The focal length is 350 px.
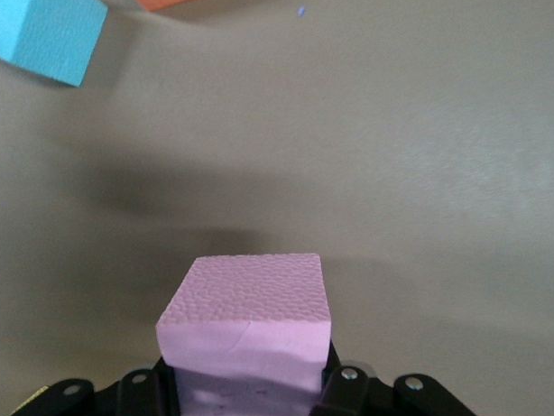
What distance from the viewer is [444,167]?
0.230 m

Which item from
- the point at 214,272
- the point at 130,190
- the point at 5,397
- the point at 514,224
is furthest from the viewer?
the point at 5,397

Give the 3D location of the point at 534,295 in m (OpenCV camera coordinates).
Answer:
(0.173, 0.059, 0.231)

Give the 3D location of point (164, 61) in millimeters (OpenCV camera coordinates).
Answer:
(-80, -104, 247)

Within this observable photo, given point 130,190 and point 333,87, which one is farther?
point 130,190

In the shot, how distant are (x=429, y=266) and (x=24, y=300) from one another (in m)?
0.313

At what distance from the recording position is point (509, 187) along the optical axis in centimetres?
22.7

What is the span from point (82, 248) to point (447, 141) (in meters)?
0.276

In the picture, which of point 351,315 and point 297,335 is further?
point 351,315

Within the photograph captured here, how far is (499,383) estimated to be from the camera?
9.40 inches

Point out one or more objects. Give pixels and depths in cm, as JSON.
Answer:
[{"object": "pink block", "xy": [247, 330], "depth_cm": 11.4}]

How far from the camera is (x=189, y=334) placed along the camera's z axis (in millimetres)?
115

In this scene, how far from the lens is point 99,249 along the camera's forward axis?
0.266m

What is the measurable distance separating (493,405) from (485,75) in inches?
8.86

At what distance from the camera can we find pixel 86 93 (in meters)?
0.256

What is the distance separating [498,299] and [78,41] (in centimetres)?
33.3

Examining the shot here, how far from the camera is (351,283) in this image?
0.245 meters

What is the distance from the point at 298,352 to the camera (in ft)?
0.380
